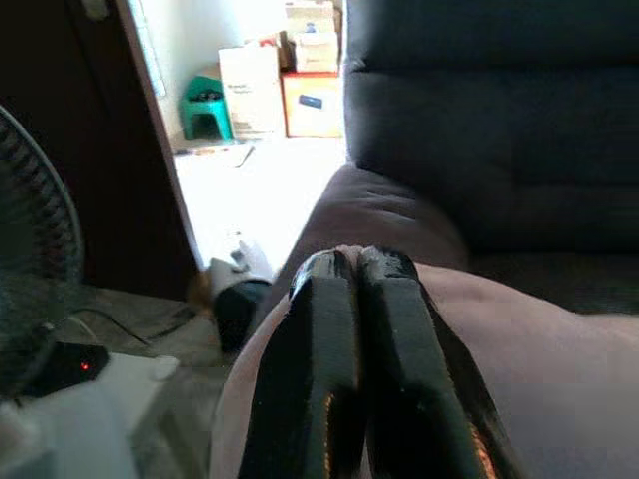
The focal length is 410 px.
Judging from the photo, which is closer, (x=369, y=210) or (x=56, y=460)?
(x=56, y=460)

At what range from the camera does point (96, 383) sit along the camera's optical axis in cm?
64.6

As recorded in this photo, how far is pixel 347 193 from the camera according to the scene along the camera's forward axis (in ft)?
2.360

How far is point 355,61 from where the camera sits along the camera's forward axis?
29.71 inches

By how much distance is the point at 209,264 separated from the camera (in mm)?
1198

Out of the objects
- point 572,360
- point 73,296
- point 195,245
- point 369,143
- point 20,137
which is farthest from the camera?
point 195,245

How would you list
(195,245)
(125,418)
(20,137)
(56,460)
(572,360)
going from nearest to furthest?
(572,360) → (20,137) → (56,460) → (125,418) → (195,245)

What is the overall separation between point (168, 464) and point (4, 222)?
65.1 cm

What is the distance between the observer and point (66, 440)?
0.531 metres

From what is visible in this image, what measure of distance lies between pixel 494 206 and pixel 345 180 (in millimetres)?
277

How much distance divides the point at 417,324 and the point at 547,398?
0.160 feet

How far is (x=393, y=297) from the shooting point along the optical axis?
0.229 ft

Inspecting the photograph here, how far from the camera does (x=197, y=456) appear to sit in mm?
795

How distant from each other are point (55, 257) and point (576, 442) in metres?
0.409

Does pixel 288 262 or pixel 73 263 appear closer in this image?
pixel 73 263

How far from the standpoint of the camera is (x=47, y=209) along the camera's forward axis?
35.0cm

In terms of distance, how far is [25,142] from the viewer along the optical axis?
32.2 centimetres

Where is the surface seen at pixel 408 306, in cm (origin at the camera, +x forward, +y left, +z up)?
(6.8, -1.4, -1.1)

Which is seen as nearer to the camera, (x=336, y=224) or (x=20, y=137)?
(x=20, y=137)

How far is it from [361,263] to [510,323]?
45 mm

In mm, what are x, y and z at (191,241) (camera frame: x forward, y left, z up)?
(1190, 388, -10)

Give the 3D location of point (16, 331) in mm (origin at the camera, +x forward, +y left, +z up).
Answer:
(361, 275, -84)

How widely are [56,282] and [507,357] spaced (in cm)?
39.8
